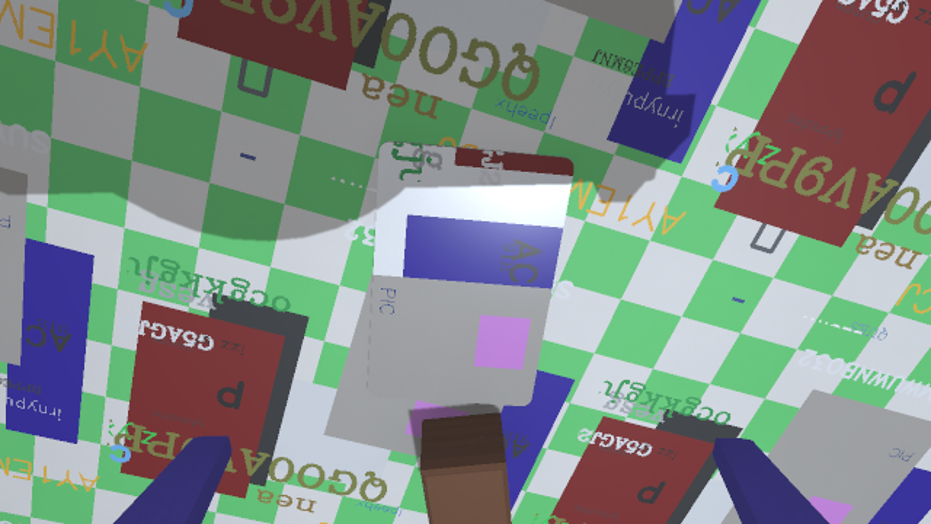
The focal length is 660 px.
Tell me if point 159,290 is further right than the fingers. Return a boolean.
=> False
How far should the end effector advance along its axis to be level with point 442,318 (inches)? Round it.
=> About 3 inches
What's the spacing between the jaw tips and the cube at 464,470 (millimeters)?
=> About 77 millimeters
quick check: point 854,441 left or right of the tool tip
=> Right
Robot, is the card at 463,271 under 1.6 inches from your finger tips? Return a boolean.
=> False
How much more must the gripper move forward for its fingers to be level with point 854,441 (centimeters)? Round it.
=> About 8 centimeters
